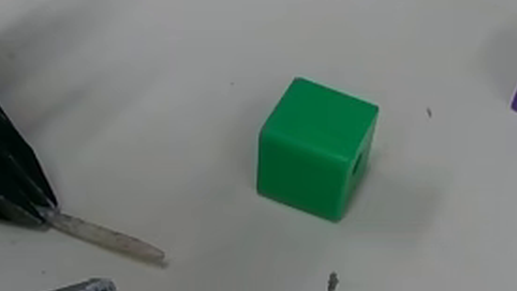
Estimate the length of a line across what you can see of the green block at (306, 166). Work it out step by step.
Real size ≈ 3.9 cm
Opposite edges: (292, 208), (334, 89)
Size in pixels = √((334 - 292)² + (208 - 89)²) = 126 px
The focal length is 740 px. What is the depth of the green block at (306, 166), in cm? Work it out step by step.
Depth = focal length · real size / size in pixels = 740 · 3.9 / 126 = 22.9 cm
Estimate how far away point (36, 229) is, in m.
0.22
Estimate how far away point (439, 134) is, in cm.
26.2
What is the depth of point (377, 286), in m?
0.22
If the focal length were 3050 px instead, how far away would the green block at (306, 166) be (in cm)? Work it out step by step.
Depth = focal length · real size / size in pixels = 3050 · 3.9 / 126 = 94.4 cm
